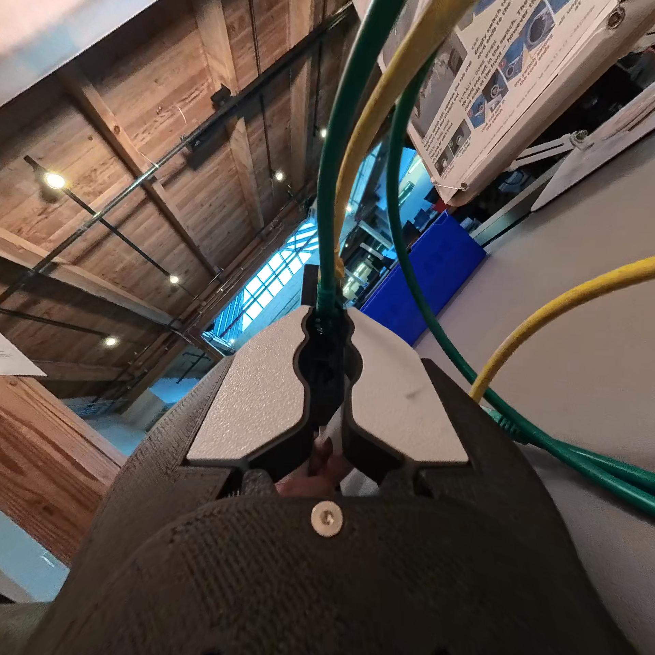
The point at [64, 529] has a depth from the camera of 2 feet.
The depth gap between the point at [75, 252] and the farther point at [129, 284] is 3 feet.
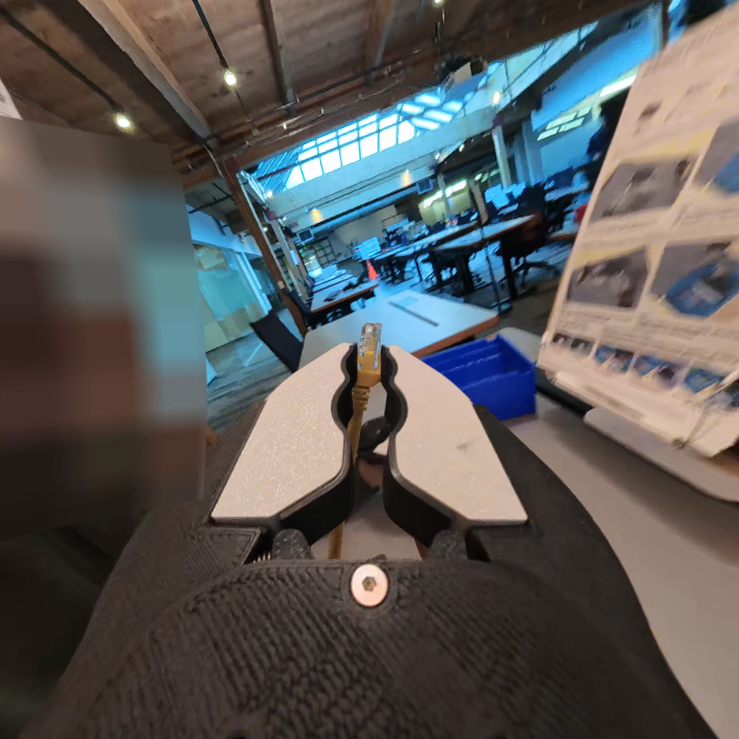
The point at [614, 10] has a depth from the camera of 15 feet.
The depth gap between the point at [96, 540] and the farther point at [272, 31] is 9 feet.
